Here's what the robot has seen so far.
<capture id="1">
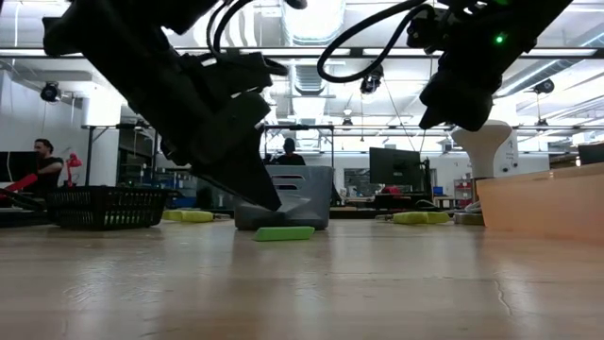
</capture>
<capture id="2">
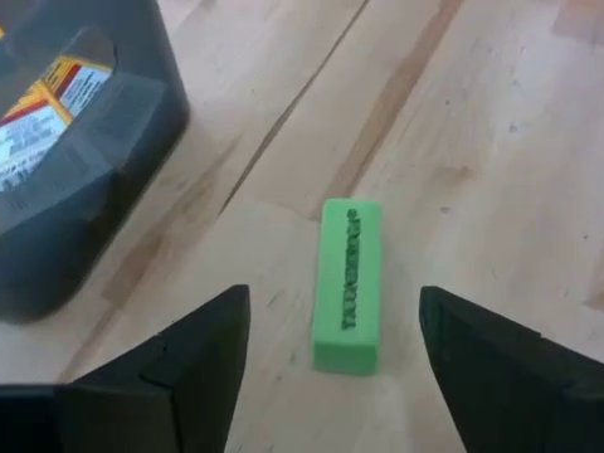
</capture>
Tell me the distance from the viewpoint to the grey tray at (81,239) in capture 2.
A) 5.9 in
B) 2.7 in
A) 5.9 in
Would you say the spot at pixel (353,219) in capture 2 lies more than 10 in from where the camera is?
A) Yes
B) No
B) No
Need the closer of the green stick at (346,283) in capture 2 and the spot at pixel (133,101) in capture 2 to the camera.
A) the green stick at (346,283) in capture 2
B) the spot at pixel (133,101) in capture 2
A) the green stick at (346,283) in capture 2
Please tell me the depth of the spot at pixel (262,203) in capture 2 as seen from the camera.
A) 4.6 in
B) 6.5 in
B) 6.5 in
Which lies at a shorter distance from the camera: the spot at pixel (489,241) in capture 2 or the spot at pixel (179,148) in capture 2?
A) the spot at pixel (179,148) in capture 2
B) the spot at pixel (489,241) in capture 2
B) the spot at pixel (489,241) in capture 2
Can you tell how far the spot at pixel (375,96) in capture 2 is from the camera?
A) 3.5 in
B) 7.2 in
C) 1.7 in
B) 7.2 in
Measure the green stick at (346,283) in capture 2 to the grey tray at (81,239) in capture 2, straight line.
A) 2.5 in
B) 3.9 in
B) 3.9 in
